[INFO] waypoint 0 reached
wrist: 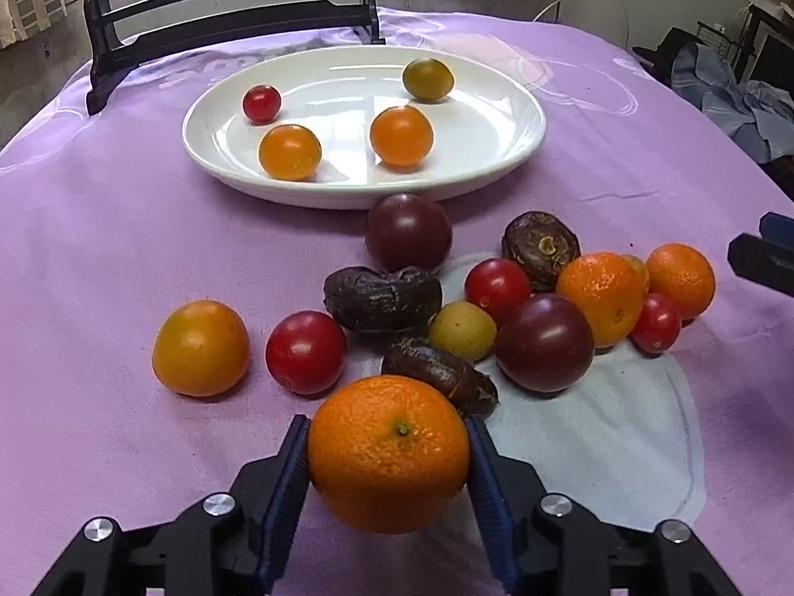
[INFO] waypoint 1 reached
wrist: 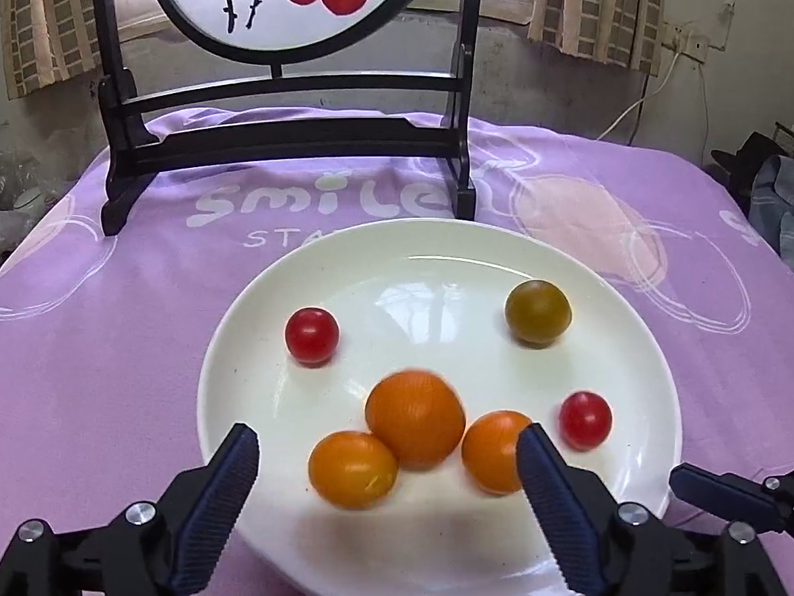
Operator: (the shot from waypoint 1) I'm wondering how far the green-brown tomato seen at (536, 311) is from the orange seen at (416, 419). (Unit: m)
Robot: Roughly 0.106 m in a straight line.
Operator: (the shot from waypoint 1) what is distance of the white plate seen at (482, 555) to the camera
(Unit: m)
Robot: Roughly 0.161 m from the viewpoint.
